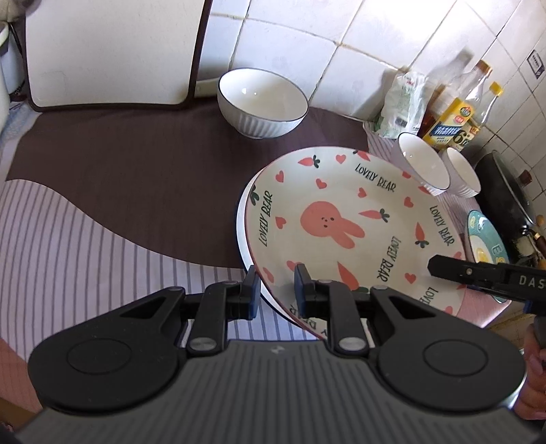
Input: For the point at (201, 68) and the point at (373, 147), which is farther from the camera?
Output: Comparing the point at (201, 68) with the point at (373, 147), the object at greater depth is the point at (373, 147).
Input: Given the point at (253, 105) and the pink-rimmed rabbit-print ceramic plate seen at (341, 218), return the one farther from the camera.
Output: Looking at the point at (253, 105) and the pink-rimmed rabbit-print ceramic plate seen at (341, 218), the one further back is the point at (253, 105).
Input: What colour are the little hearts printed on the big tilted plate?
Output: The little hearts are a pinkish red.
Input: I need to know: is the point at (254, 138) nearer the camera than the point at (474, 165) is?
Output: yes
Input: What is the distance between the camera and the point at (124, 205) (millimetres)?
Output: The camera is separated from the point at (124, 205) by 221 millimetres.
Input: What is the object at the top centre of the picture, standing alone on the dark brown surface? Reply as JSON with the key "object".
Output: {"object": "white bowl"}
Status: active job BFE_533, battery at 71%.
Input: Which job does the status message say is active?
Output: Job BFE_533.
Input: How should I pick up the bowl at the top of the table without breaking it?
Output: Grip it gently by the rim or around its sides, keep it level, and set it down softly.
